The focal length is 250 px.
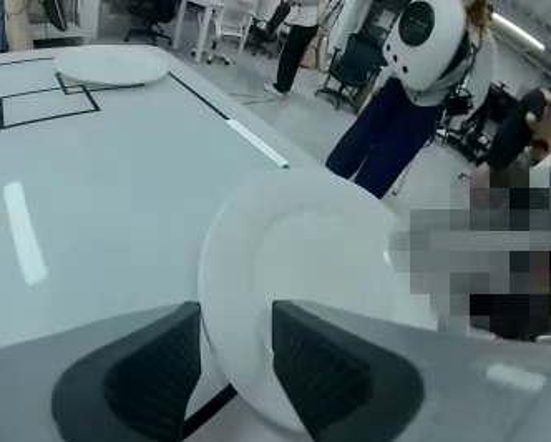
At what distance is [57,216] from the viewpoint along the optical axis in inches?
4.71

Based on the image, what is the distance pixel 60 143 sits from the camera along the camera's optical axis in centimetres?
15.0

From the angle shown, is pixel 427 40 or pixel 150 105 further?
pixel 427 40

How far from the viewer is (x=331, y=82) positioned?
3.884 metres

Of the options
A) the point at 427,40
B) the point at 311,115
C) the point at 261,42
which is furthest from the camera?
the point at 261,42

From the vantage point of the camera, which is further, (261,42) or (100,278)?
(261,42)

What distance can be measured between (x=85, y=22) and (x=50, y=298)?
3576 mm

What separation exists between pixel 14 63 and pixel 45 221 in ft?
0.931

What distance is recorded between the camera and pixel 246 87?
100.15 inches

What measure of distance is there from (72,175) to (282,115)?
8.155 ft

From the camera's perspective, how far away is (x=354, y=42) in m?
3.005

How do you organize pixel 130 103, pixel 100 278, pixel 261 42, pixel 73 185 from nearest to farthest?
pixel 100 278
pixel 73 185
pixel 130 103
pixel 261 42

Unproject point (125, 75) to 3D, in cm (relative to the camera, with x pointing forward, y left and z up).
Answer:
(24.8, 19.0, 18.3)

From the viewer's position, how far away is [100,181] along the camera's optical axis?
0.488ft

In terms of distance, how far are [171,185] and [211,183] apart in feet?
0.108

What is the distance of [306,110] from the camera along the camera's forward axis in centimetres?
274.3

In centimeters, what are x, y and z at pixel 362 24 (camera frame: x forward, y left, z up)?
(501.5, -236.6, 475.9)

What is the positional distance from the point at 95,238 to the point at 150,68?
0.923 ft

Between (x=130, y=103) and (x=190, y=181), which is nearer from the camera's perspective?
(x=190, y=181)

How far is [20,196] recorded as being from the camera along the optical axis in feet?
0.368

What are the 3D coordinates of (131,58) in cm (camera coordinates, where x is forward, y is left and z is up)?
(28.4, 21.1, 23.9)

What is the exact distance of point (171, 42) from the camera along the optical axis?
2714 mm

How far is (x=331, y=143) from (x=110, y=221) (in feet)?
8.126
